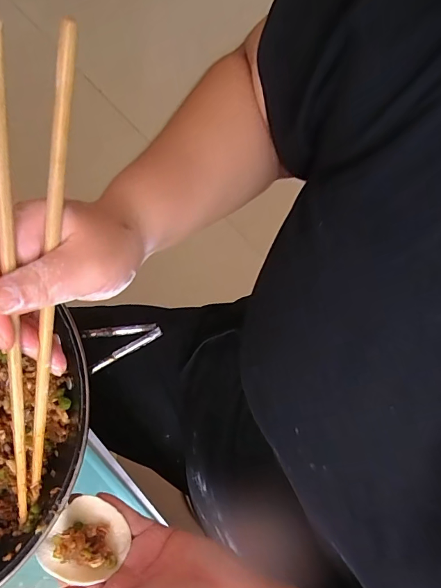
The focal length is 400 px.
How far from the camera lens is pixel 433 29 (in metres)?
0.19

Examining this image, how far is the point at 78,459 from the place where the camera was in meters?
0.24

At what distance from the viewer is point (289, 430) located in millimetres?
206

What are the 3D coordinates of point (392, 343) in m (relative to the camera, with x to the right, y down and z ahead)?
(0.066, 0.025, 0.182)

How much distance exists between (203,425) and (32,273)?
0.22 metres

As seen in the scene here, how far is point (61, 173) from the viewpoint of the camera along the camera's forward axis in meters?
0.19

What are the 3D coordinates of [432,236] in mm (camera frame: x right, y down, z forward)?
(74, -15, 180)

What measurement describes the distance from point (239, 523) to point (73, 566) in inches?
5.26

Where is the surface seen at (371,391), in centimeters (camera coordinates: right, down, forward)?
(6.1, 4.6, 18.3)

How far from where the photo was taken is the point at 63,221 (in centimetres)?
19.9

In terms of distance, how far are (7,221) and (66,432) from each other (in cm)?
17.0

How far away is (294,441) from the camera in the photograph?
0.669ft

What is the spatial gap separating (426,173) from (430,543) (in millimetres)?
142

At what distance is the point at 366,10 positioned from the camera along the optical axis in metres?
0.21

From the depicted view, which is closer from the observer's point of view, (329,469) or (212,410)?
(329,469)

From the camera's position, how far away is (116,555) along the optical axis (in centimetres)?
22.6

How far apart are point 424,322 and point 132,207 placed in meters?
0.16

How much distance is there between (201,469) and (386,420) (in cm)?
20.1

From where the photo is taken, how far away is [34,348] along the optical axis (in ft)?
0.67
